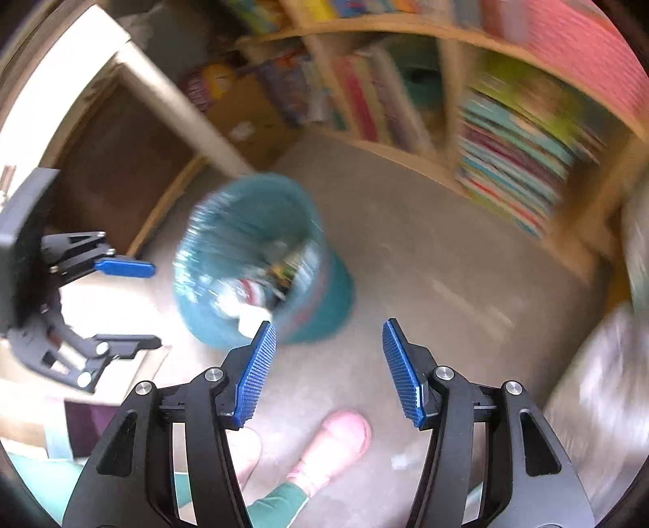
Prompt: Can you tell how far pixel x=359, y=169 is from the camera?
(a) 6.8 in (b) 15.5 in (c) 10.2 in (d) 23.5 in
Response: d

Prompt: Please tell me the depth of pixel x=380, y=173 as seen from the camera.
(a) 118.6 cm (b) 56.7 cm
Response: b

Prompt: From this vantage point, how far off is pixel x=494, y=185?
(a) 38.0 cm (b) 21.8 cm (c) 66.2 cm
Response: a

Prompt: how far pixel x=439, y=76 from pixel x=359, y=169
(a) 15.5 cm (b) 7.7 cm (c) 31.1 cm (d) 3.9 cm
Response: c

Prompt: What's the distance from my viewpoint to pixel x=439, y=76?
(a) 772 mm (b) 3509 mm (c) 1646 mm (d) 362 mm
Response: d

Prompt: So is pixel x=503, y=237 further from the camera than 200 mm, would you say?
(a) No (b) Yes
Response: b

